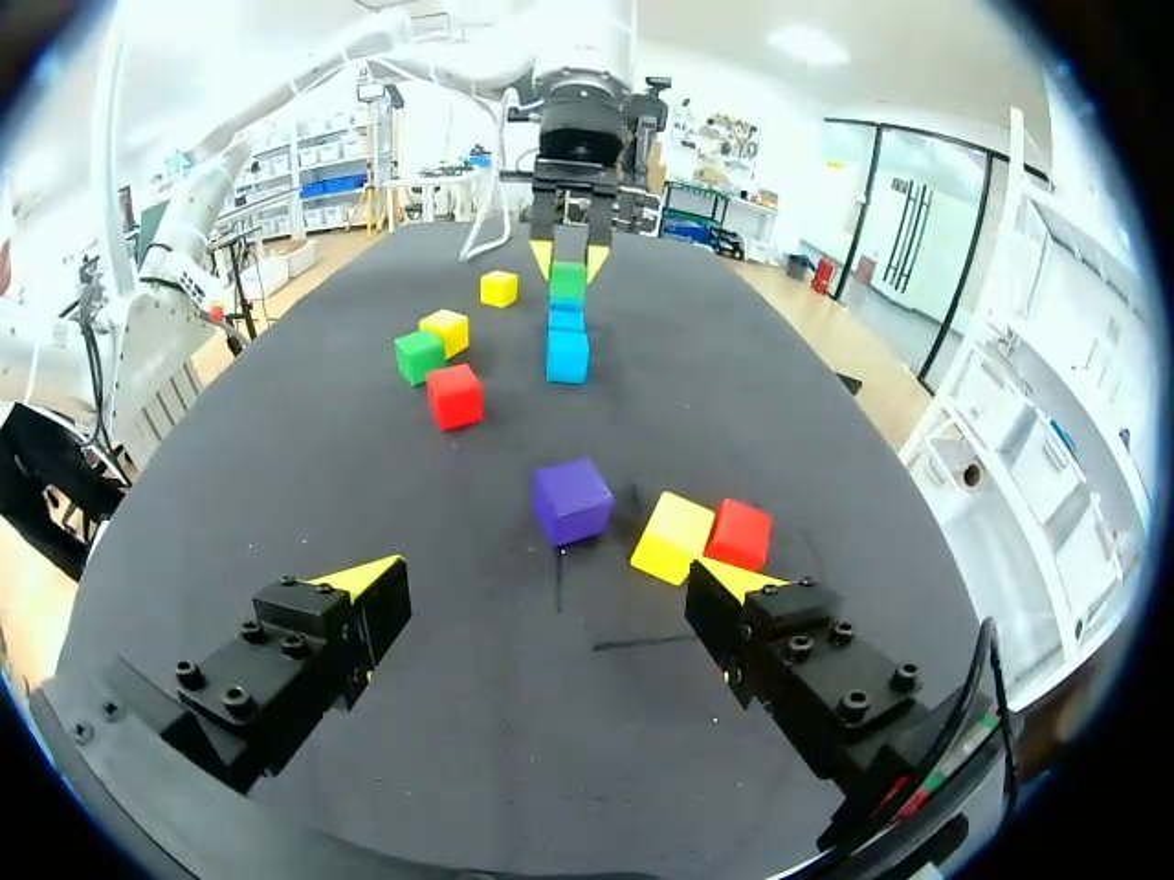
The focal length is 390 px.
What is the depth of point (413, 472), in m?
0.220
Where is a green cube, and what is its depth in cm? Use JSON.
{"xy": [417, 349], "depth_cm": 26.9}
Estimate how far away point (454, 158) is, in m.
3.292
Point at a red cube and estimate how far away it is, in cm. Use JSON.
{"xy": [454, 385], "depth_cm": 23.7}
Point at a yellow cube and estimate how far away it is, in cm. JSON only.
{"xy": [674, 536], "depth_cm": 16.7}
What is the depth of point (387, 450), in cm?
23.0
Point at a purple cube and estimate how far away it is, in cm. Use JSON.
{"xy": [573, 495], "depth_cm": 18.1}
